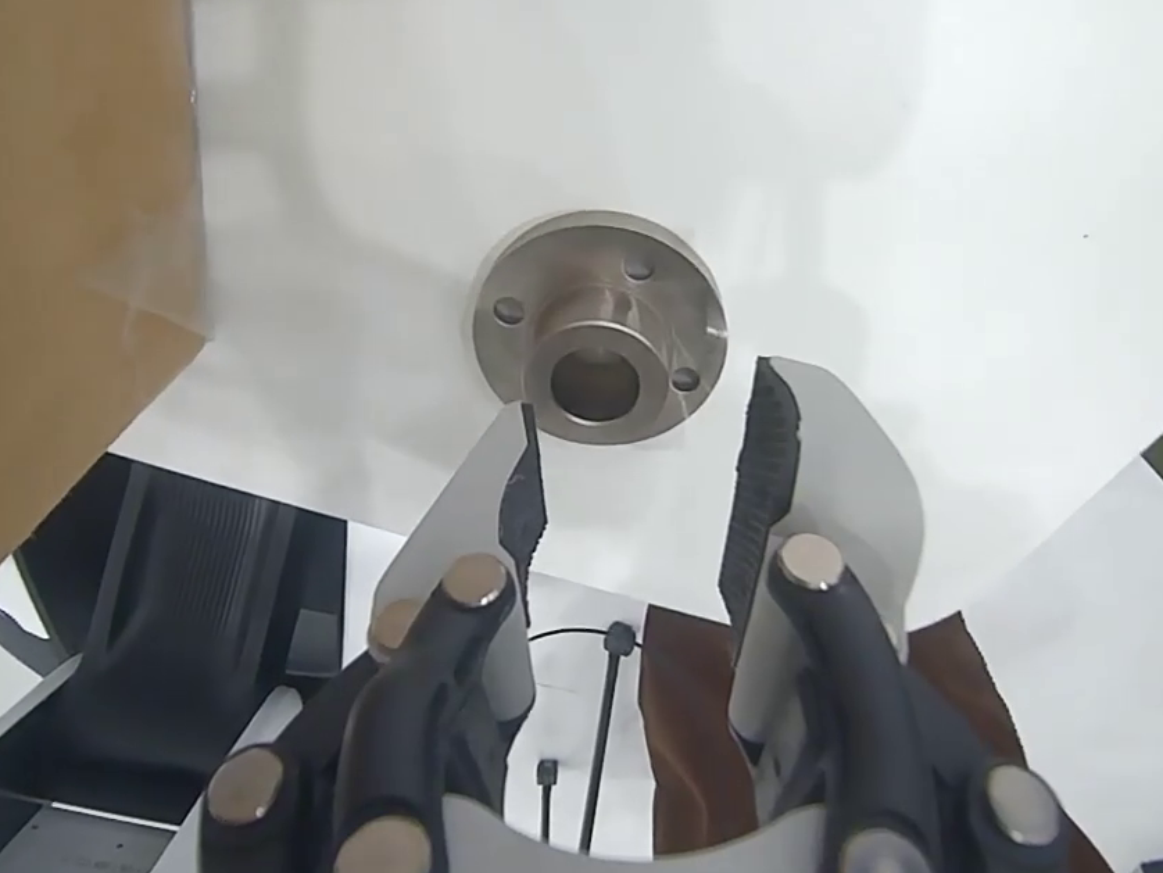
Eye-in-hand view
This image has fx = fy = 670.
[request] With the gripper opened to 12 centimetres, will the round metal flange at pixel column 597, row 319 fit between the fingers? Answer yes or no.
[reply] yes
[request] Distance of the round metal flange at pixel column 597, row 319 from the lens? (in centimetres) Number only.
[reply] 13
